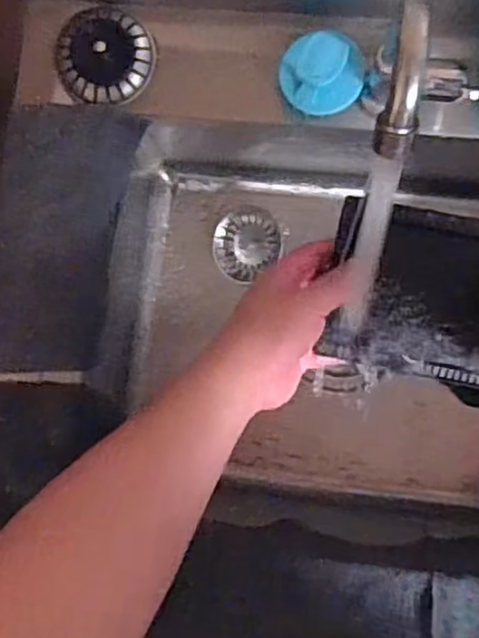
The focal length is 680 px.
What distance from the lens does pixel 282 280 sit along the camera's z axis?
0.473 metres

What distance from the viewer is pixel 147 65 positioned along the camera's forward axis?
49.8 cm

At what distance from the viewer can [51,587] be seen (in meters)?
0.334

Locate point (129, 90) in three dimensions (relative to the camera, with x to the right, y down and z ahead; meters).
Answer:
(-0.083, -0.171, 0.497)

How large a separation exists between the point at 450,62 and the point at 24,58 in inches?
12.01

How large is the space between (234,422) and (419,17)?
0.254m

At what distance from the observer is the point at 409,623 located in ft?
1.579

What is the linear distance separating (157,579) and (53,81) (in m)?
0.351

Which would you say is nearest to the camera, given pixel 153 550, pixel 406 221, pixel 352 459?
pixel 153 550

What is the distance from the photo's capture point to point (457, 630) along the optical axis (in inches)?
18.94

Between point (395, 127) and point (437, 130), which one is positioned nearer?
point (395, 127)

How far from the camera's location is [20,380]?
0.497 meters

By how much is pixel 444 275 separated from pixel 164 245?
299 mm

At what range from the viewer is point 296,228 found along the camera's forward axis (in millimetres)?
676

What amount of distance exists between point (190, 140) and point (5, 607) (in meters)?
0.466

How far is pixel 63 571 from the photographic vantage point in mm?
340

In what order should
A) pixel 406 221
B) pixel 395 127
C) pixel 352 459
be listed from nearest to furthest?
1. pixel 395 127
2. pixel 406 221
3. pixel 352 459

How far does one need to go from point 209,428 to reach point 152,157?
0.337 meters

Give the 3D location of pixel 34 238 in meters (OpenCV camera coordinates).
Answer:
(-0.151, -0.059, 0.494)

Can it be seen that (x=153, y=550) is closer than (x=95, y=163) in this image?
Yes

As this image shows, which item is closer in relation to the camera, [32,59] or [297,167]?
[32,59]

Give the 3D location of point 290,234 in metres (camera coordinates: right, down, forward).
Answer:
(0.050, -0.084, 0.674)

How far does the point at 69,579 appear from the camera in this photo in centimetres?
33.9
